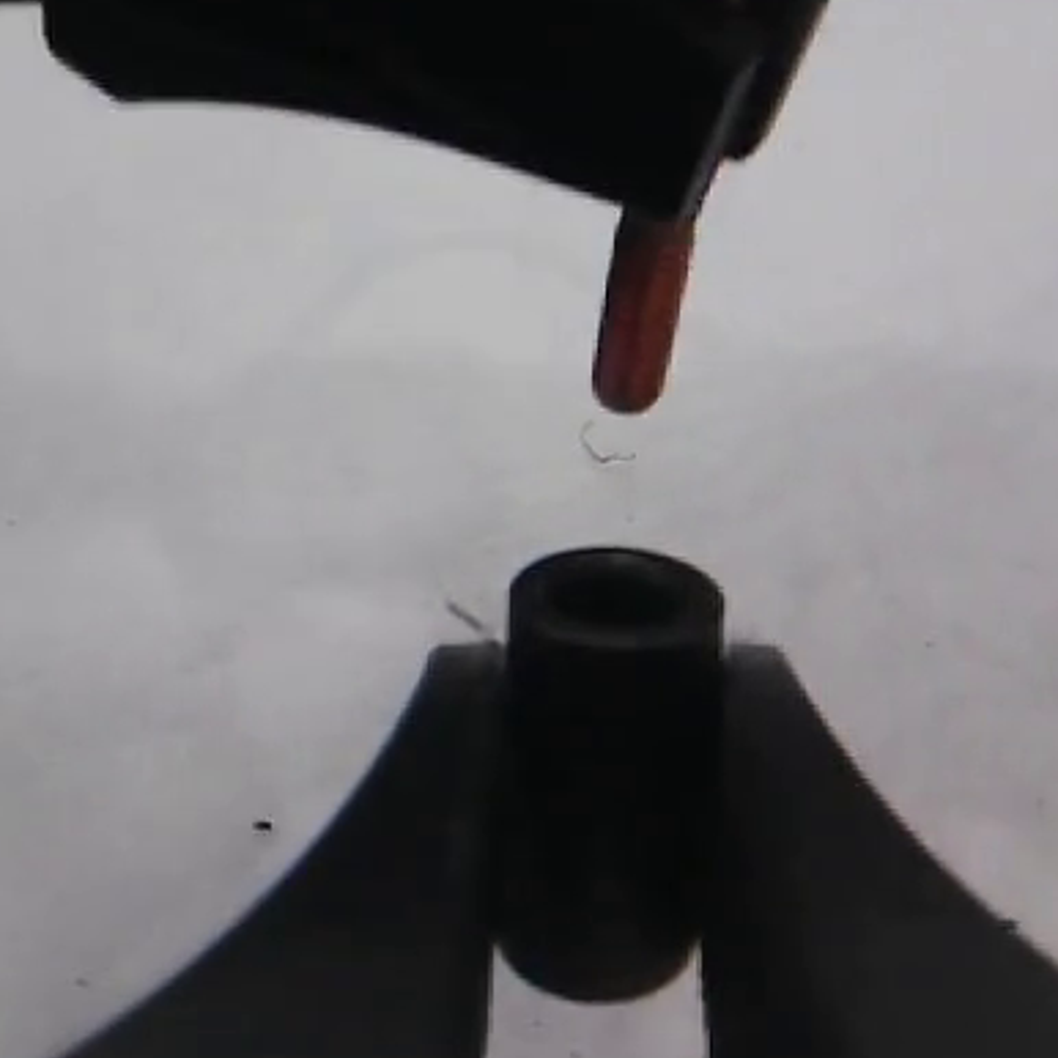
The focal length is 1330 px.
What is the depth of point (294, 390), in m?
0.361
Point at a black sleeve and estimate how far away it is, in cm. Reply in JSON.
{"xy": [612, 801], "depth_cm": 9.7}
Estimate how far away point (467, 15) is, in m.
0.131
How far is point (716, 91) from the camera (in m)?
0.125
